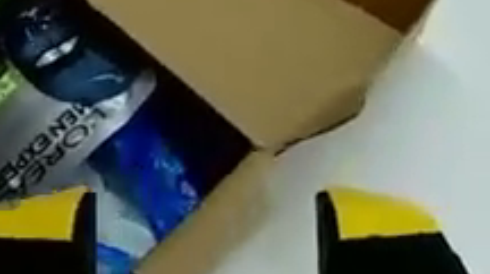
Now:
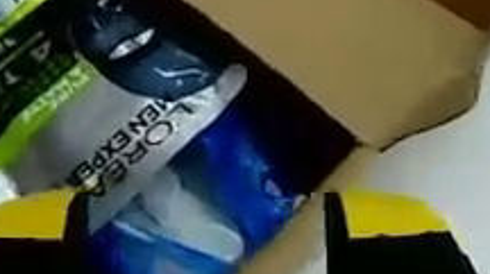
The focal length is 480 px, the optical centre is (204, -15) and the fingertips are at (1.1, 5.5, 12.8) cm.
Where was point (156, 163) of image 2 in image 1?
[71, 164]
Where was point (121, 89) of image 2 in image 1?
[44, 95]
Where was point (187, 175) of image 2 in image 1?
[109, 176]
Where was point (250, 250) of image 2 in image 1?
[157, 246]
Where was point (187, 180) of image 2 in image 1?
[109, 180]
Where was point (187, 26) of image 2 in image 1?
[103, 35]
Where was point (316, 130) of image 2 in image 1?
[218, 133]
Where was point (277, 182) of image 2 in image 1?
[193, 183]
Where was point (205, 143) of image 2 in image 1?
[116, 146]
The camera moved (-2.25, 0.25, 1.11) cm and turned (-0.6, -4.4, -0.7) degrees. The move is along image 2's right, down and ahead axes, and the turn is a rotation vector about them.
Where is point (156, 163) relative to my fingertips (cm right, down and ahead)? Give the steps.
Same point in image 1: (71, 164)
Lens distortion: too large to triangulate
Depth by eye: about 17.8 cm
Right of the camera: about -1.9 cm
Down from the camera: about 7.0 cm
From the fingertips = (right, down, depth) - fingertips = (-1.9, 7.0, 17.8) - (1.1, 5.5, 12.8) = (-3.0, 1.5, 5.0) cm
Between the fingers? no
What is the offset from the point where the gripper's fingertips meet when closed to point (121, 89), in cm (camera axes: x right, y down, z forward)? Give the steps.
Same point in image 1: (44, 95)
Lens distortion: too large to triangulate
Depth by eye: about 21.0 cm
Right of the camera: about -3.7 cm
Down from the camera: about 4.7 cm
From the fingertips = (right, down, depth) - fingertips = (-3.7, 4.7, 21.0) - (1.1, 5.5, 12.8) = (-4.8, -0.8, 8.2) cm
Between the fingers? no
